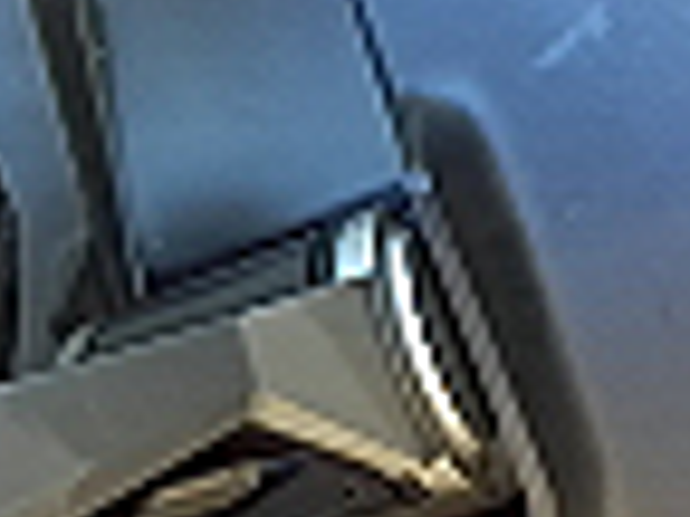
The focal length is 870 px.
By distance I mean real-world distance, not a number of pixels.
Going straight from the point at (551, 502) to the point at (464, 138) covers sixteen centimetres.
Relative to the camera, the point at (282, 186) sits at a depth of forty-six centimetres.
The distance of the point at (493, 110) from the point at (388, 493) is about eighteen centimetres.
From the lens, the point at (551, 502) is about thirty-six centimetres away.
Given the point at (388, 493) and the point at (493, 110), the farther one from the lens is the point at (493, 110).
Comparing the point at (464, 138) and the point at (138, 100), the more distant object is the point at (138, 100).
